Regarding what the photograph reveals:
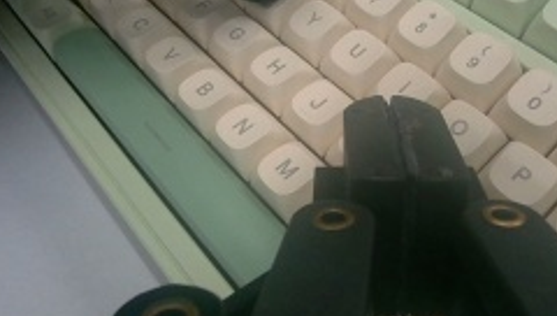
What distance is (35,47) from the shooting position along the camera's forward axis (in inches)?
7.17

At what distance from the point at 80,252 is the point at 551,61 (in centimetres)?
15.0

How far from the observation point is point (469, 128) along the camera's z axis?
12.1 cm

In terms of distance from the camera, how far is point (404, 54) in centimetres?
14.1

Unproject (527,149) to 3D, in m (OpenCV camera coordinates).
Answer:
(0.060, -0.002, 0.115)

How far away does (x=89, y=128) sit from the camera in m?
0.160

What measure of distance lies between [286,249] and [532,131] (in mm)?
80

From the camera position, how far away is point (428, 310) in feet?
0.262

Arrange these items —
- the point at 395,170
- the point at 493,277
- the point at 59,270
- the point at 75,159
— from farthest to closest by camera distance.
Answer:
the point at 75,159, the point at 59,270, the point at 395,170, the point at 493,277

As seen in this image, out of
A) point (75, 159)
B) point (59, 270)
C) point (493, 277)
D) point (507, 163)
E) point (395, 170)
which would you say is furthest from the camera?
point (75, 159)

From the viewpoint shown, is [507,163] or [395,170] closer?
[395,170]

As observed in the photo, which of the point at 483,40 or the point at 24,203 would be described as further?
the point at 24,203

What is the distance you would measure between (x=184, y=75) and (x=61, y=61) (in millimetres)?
46

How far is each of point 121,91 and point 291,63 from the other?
2.03 inches

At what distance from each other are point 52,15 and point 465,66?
5.42 inches

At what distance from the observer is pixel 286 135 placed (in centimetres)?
13.6

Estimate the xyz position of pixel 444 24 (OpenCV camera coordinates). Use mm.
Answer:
(46, -37, 135)

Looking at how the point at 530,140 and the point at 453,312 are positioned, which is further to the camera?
the point at 530,140

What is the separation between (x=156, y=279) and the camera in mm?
155

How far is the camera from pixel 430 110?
0.323ft

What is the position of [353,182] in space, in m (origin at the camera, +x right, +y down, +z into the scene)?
(0.012, 0.004, 0.081)

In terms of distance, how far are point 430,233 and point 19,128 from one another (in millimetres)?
167

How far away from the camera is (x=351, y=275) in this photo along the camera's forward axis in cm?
6.2
